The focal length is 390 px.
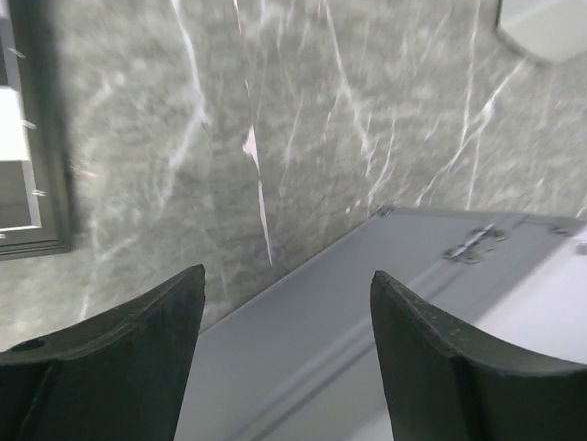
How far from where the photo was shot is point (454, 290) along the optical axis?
17.1 centimetres

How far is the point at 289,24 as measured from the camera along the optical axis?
27.9 centimetres

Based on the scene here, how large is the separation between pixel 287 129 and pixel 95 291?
166 millimetres

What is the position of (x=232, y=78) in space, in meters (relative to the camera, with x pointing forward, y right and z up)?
(0.266, -0.041, 0.095)

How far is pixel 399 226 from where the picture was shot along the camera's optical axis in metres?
0.266

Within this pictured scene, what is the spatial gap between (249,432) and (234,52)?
8.96 inches

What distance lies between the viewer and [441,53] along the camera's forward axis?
0.334 m

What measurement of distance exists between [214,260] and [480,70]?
0.951 feet

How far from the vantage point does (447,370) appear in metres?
0.068

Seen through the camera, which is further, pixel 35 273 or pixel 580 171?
pixel 580 171

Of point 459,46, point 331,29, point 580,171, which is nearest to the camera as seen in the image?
point 331,29

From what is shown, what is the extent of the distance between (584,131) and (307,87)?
13.19 inches

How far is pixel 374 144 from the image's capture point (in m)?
0.313

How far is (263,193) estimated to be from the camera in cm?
28.0

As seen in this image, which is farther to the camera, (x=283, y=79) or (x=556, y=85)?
(x=556, y=85)

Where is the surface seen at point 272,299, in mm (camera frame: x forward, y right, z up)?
(260, -14, -53)

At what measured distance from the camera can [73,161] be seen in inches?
9.16

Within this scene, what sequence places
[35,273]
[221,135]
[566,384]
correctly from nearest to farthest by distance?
[566,384]
[35,273]
[221,135]

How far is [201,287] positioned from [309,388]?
61 millimetres

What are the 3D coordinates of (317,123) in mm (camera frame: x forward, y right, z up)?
(293, 18, 72)

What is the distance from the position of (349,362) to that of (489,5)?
352 millimetres

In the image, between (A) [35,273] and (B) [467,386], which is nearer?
(B) [467,386]

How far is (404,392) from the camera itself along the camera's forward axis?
3.81 inches
